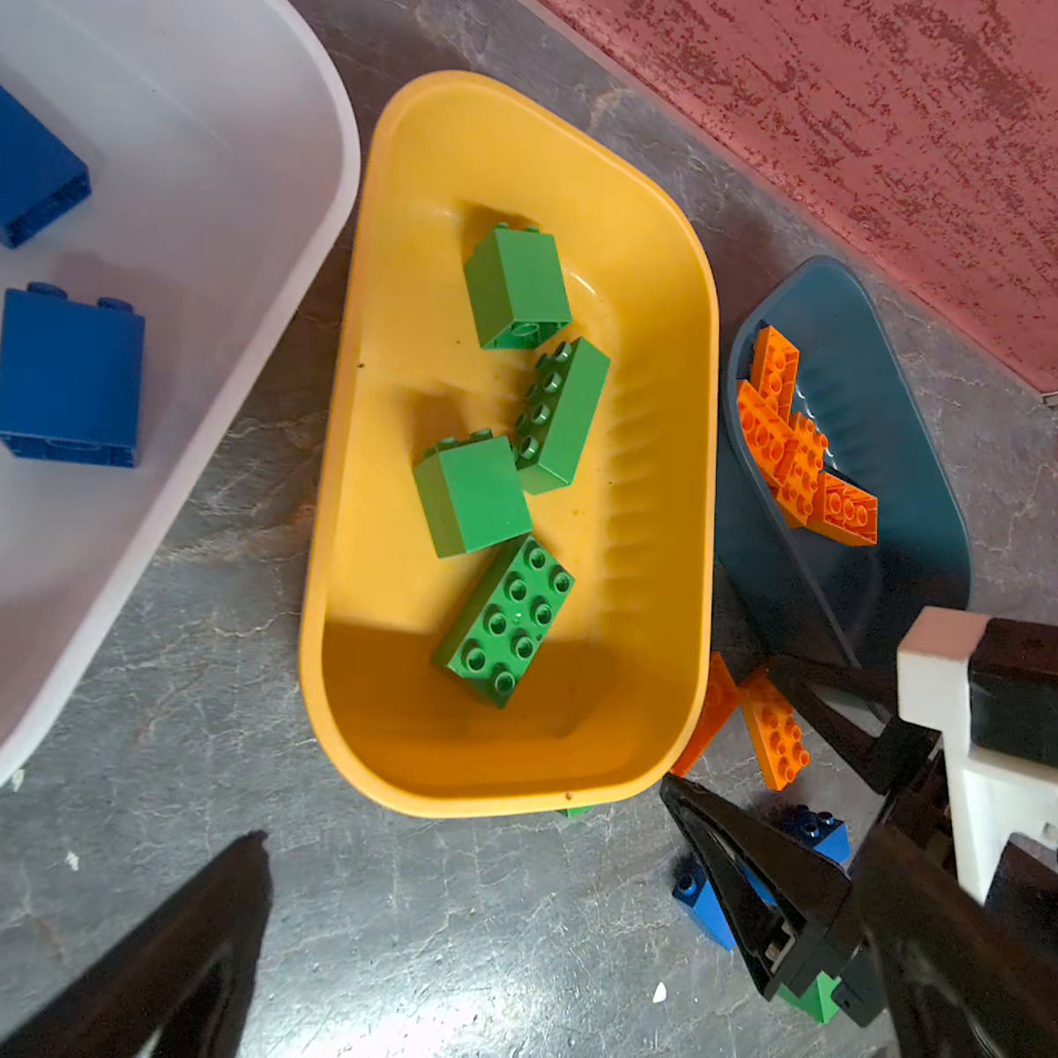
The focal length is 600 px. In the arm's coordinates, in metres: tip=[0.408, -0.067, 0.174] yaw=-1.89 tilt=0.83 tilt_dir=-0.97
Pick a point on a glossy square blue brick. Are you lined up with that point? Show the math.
Glossy square blue brick: at (69, 372)
Where the gripper would land, going straight down: (374, 760)
Gap right in the image ≈ -0.083 m
Gap up in the image ≈ 0.103 m
Image right, in the arm's axes = (cos(yaw), sin(yaw)) = (cos(-1.89), sin(-1.89)) = (-0.314, -0.949)
Image up, in the arm's axes = (-sin(yaw), cos(yaw)) = (0.949, -0.314)
Move = gap right · image right + gap up · image up = -0.083 · (-0.314, -0.949) + 0.103 · (0.949, -0.314) = (0.124, 0.046) m
Goal = tip + move = (0.408, -0.067) + (0.124, 0.046) = (0.532, -0.021) m
Length of the move = √(0.124² + 0.046²) = 0.132 m
Lined up (within 0.02 m)? 0.132 ≥ 0.02, so no
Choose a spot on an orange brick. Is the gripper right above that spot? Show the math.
Orange brick: at (726, 692)
Where the gripper would land, going straight down: (374, 760)
Gap right in the image ≈ 0.214 m
Gap up in the image ≈ 0.001 m
Image right, in the arm's axes = (cos(yaw), sin(yaw)) = (cos(-1.89), sin(-1.89)) = (-0.314, -0.949)
Image up, in the arm's axes = (-sin(yaw), cos(yaw)) = (0.949, -0.314)
Move = gap right · image right + gap up · image up = 0.214 · (-0.314, -0.949) + 0.001 · (0.949, -0.314) = (-0.066, -0.203) m
Goal = tip + move = (0.408, -0.067) + (-0.066, -0.203) = (0.342, -0.270) m
Length of the move = √((-0.066)² + (-0.203)²) = 0.213 m
Lined up (within 0.02 m)? 0.213 ≥ 0.02, so no
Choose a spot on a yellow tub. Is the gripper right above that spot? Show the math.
Yellow tub: at (474, 160)
Where the gripper would land, going straight down: (374, 760)
Gap right in the image ≈ 0.038 m
Gap up in the image ≈ 0.215 m
Image right, in the arm's axes = (cos(yaw), sin(yaw)) = (cos(-1.89), sin(-1.89)) = (-0.314, -0.949)
Image up, in the arm's axes = (-sin(yaw), cos(yaw)) = (0.949, -0.314)
Move = gap right · image right + gap up · image up = 0.038 · (-0.314, -0.949) + 0.215 · (0.949, -0.314) = (0.192, -0.104) m
Goal = tip + move = (0.408, -0.067) + (0.192, -0.104) = (0.600, -0.171) m
Length of the move = √(0.192² + (-0.104)²) = 0.218 m
Lined up (within 0.02 m)? 0.218 ≥ 0.02, so no
